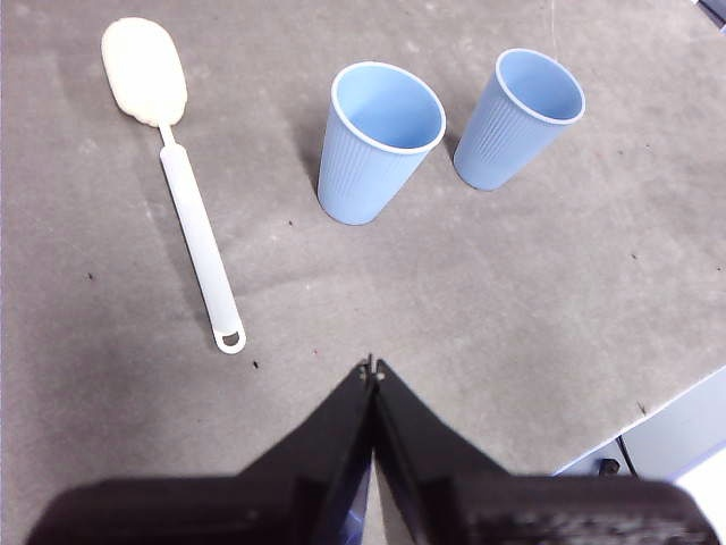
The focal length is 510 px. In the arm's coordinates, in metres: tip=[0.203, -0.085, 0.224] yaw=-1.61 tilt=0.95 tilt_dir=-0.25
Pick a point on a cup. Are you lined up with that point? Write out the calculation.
Cup: pixel (387, 119)
Going straight down, the gripper lands at: (269, 504)
Error right in the image ~ 0.056 m
Error up in the image ~ 0.268 m
Image right, in the arm's axes = (cos(yaw), sin(yaw)) = (cos(-1.61), sin(-1.61)) = (-0.039, -0.999)
Image up, in the arm's axes = (-sin(yaw), cos(yaw)) = (0.999, -0.039)
Move = error right * image right + error up * image up = 0.056 * (-0.039, -0.999) + 0.268 * (0.999, -0.039) = (0.266, -0.066) m
Goal = tip + move = (0.203, -0.085) + (0.266, -0.066) = (0.469, -0.151) m
Distance to move = sqrt(0.266**2 + (-0.066)**2) = 0.274 m
Lined up (within 0.02 m)? 0.274 >= 0.02, so no
